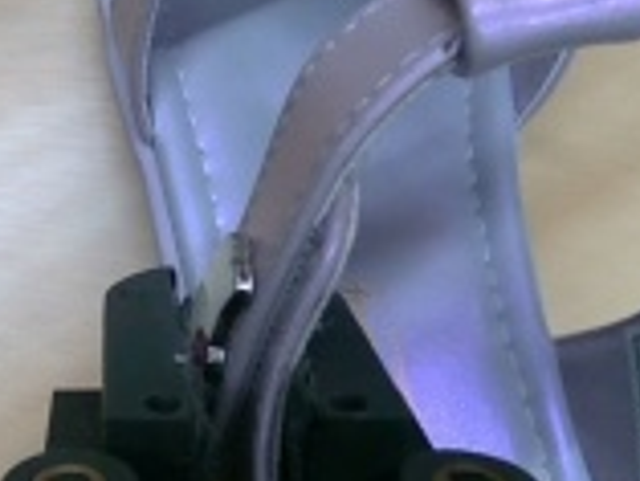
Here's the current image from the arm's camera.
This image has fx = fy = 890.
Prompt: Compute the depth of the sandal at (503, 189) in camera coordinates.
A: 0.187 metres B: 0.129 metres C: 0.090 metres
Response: B

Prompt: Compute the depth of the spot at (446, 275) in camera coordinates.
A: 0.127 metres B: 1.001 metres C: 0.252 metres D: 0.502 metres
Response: A

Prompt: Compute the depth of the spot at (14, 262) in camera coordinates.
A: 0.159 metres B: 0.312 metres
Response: A

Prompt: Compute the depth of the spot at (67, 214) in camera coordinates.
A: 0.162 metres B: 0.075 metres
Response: A

